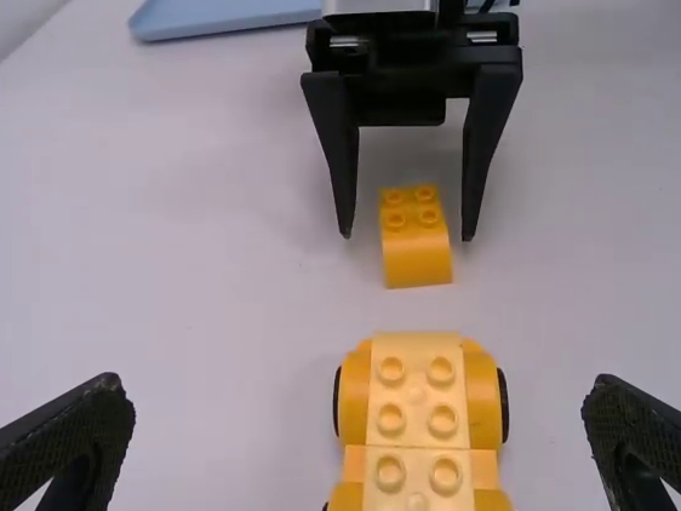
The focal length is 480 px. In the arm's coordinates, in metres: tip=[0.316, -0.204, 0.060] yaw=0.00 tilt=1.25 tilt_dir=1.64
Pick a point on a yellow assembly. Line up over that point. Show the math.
Yellow assembly: pixel (421, 403)
Going straight down, the gripper lands at: (391, 486)
Offset right in the picture: about 0.011 m
Offset up in the picture: about 0.024 m
Picture right, in the arm's axes = (cos(yaw), sin(yaw)) = (cos(0.00), sin(0.00)) = (1.000, 0.000)
Picture up, in the arm's axes = (-sin(yaw), cos(yaw)) = (0.000, 1.000)
Move = offset right * picture right + offset up * picture up = 0.011 * (1.000, 0.000) + 0.024 * (0.000, 1.000) = (0.011, 0.024) m
Goal = tip + move = (0.316, -0.204) + (0.011, 0.024) = (0.327, -0.180) m
Distance to move = sqrt(0.011^2 + 0.024^2) = 0.026 m
Already lined up (within 0.02 m)? 0.026 >= 0.02, so no
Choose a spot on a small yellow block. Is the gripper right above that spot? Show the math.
Small yellow block: pixel (412, 225)
Going straight down, the gripper lands at: (391, 486)
Offset right in the picture: about 0.015 m
Offset up in the picture: about 0.118 m
Picture right, in the arm's axes = (cos(yaw), sin(yaw)) = (cos(0.00), sin(0.00)) = (1.000, 0.000)
Picture up, in the arm's axes = (-sin(yaw), cos(yaw)) = (0.000, 1.000)
Move = offset right * picture right + offset up * picture up = 0.015 * (1.000, 0.000) + 0.118 * (0.000, 1.000) = (0.015, 0.118) m
Goal = tip + move = (0.316, -0.204) + (0.015, 0.118) = (0.331, -0.086) m
Distance to move = sqrt(0.015^2 + 0.118^2) = 0.119 m
Lined up (within 0.02 m)? 0.119 >= 0.02, so no
